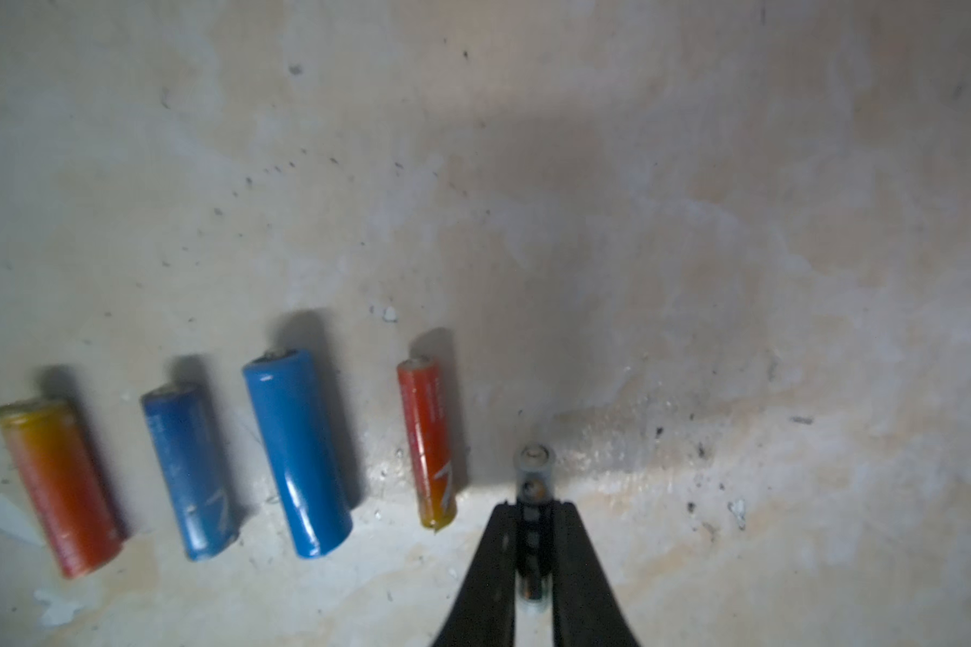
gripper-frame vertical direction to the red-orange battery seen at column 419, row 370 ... up
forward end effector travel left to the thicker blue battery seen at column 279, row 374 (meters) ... 0.006
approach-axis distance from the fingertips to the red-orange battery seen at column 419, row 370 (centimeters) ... 1.2
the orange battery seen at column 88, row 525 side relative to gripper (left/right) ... left
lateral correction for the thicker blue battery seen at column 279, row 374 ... left
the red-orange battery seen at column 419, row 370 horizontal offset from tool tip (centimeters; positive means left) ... +2.5
